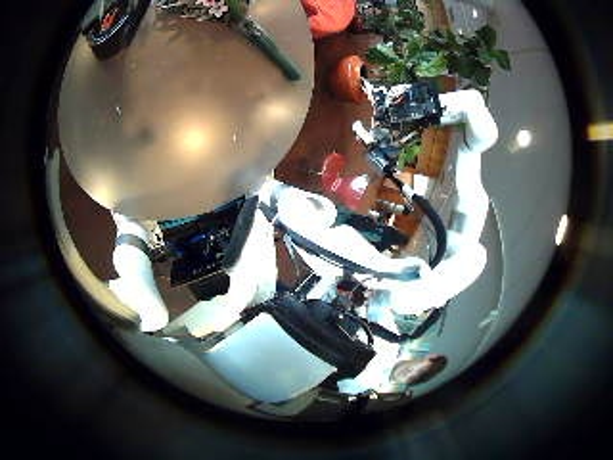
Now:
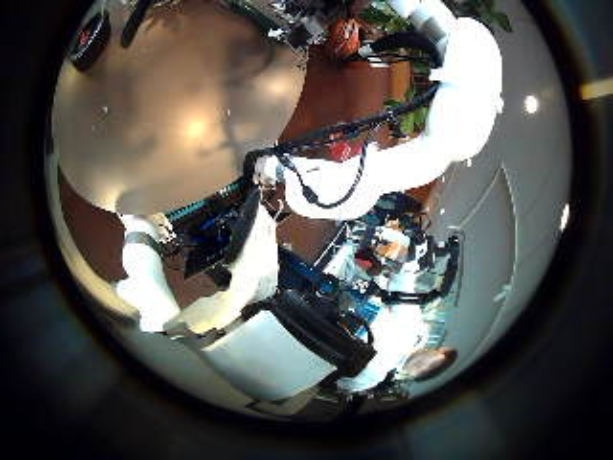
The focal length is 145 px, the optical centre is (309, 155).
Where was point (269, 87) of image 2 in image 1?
[274, 112]
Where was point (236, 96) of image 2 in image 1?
[243, 117]
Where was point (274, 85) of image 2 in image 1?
[280, 111]
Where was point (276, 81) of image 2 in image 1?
[282, 108]
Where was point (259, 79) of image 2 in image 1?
[266, 104]
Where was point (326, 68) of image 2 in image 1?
[327, 99]
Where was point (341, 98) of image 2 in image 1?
[338, 128]
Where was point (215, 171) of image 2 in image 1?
[217, 188]
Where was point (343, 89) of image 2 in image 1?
[341, 119]
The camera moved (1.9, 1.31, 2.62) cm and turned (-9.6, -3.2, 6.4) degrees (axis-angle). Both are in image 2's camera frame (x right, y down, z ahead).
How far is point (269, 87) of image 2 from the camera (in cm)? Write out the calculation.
Match in image 1: (274, 112)
Lens distortion: too large to triangulate
Depth ≈ 40.3 cm
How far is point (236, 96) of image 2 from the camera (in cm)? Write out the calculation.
Match in image 1: (243, 117)
Lens distortion: too large to triangulate
Depth ≈ 33.5 cm
